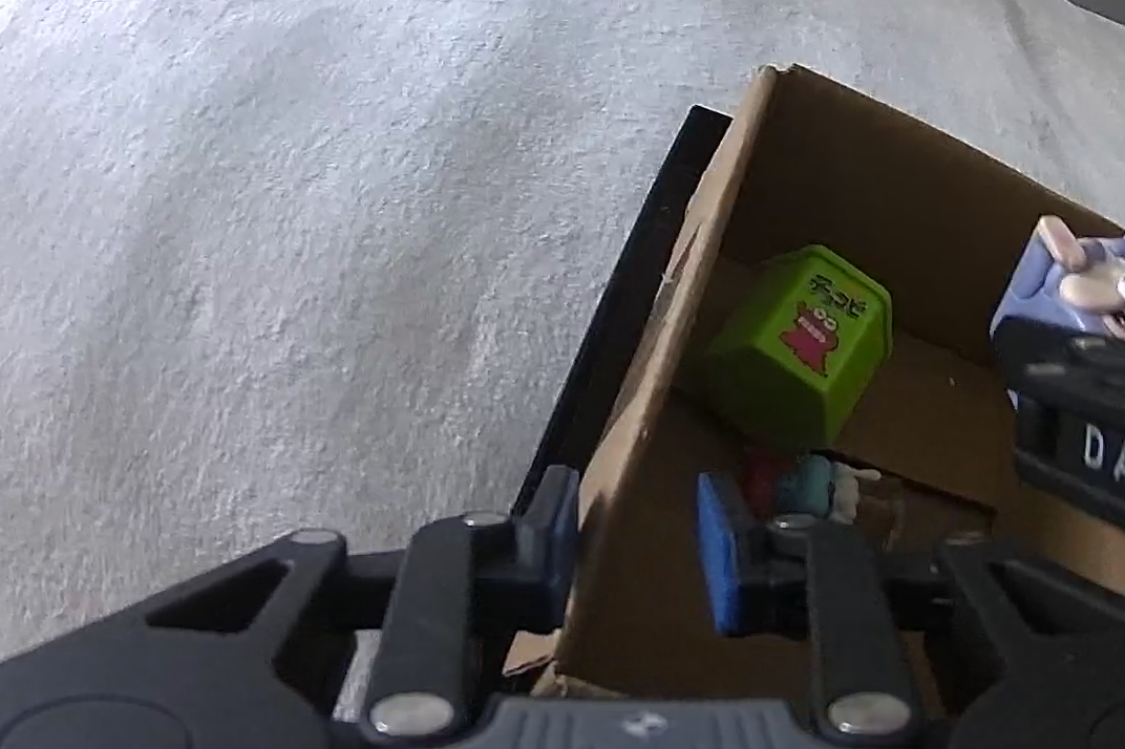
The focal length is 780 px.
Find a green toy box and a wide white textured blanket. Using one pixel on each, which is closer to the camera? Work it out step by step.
Green toy box: pixel (800, 351), depth ≈ 23.4 cm
Wide white textured blanket: pixel (233, 126), depth ≈ 32.3 cm
Comparison: 23.4 < 32.3
Closer: green toy box
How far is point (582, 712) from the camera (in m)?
0.060
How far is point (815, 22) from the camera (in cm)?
48.8
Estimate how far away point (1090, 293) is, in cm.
15.8
